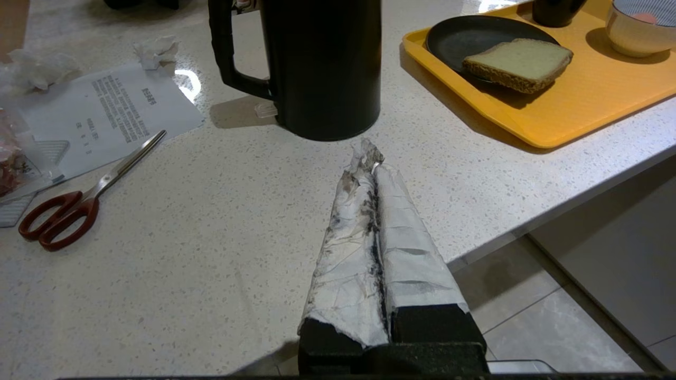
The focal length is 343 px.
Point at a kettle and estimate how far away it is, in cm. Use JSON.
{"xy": [322, 69], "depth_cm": 35.5}
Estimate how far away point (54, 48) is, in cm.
57.5
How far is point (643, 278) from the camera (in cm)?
91.7
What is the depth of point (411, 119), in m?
0.448
